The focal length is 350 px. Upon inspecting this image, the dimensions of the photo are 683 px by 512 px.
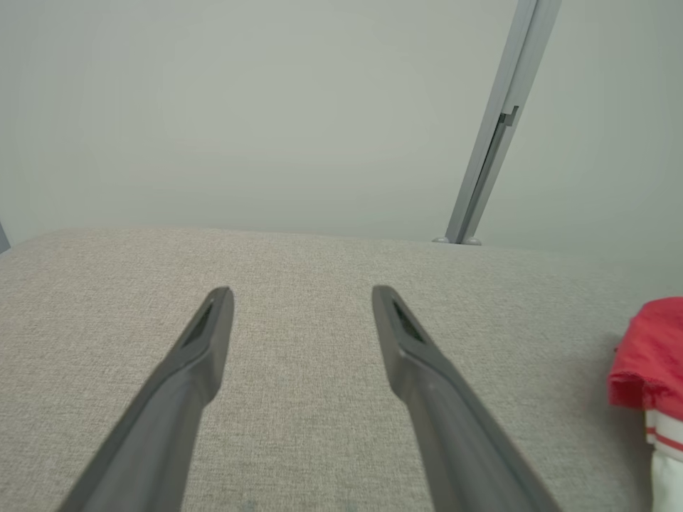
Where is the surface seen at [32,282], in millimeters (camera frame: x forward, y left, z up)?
(286, 279, -23)

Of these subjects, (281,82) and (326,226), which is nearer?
(281,82)

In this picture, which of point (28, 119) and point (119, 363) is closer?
point (119, 363)

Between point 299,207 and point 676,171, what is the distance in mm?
749

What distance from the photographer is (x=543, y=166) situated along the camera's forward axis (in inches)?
27.87

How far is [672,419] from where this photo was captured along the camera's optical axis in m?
0.184

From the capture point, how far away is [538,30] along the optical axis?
23.28 inches

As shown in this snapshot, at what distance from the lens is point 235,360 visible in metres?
0.231

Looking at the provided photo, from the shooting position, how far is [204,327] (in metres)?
0.085

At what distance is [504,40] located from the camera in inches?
23.17

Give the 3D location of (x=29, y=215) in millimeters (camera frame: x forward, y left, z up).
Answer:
(676, 662, 87)

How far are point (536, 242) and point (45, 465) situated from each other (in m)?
0.871

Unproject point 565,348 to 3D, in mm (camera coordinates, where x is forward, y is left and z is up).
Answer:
(283, -176, -73)

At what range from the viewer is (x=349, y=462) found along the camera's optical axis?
18.2 cm

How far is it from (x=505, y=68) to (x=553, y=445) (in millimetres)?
606

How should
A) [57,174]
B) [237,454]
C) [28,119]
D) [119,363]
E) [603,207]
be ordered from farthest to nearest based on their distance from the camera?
[603,207] → [57,174] → [28,119] → [119,363] → [237,454]

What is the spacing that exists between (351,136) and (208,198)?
11.97 inches

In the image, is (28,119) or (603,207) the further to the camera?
(603,207)

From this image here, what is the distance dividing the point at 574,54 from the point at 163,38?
0.676 meters

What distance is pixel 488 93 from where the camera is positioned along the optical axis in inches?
24.74

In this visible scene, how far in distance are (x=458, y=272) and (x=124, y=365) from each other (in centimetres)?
31.6

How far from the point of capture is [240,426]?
7.51 inches

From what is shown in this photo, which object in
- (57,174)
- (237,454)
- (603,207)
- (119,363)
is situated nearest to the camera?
(237,454)
